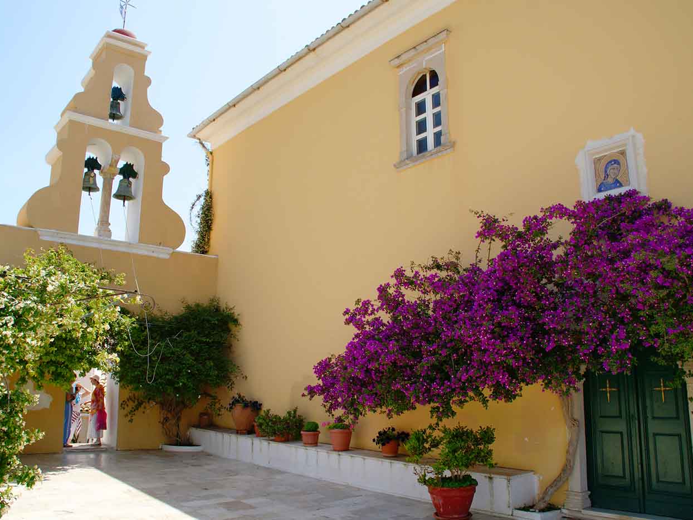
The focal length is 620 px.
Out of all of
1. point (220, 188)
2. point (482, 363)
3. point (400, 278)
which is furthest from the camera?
point (220, 188)

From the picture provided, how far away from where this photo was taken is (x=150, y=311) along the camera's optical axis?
12.4m

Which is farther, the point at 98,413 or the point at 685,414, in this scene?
the point at 98,413

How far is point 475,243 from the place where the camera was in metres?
8.11

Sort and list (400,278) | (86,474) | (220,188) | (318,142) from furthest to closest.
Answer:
(220,188)
(318,142)
(86,474)
(400,278)

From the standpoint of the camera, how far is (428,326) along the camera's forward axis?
22.3 ft

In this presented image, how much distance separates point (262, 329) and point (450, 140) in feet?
17.9

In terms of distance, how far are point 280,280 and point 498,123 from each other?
17.4ft

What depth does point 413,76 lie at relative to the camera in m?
9.58

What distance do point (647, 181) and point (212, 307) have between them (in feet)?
29.6

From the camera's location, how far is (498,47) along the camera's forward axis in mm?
8403

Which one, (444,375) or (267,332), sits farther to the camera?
(267,332)

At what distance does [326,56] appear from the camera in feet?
37.0

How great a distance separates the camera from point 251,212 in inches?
510

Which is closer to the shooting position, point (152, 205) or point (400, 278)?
point (400, 278)

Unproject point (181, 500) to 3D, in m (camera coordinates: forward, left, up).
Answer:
(7.64, 2.06, -2.99)

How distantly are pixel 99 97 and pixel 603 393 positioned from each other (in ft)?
35.4

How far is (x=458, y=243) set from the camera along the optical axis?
8398 mm

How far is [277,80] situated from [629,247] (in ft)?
28.2

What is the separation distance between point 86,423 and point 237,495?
8044 millimetres

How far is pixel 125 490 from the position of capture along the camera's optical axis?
8.21 meters

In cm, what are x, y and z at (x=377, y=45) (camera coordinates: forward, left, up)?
(1035, -52, 359)

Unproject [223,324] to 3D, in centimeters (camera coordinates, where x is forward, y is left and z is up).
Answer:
(1298, 261, -137)
